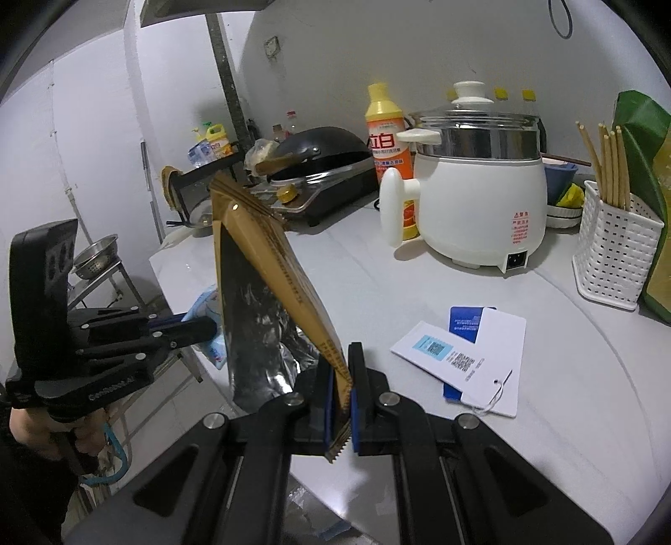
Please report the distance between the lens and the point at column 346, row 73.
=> 62.1 cm.
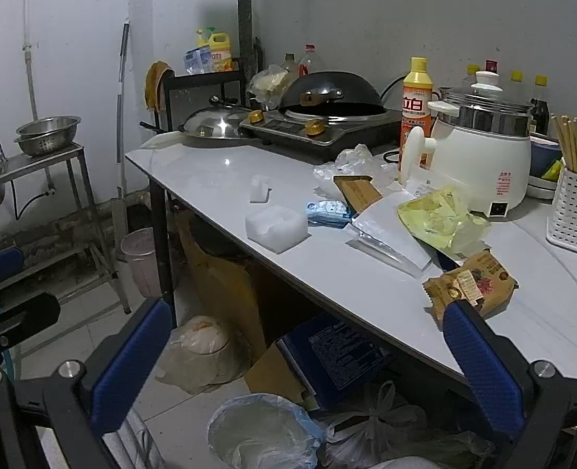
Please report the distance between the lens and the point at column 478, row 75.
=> 39.8 cm.
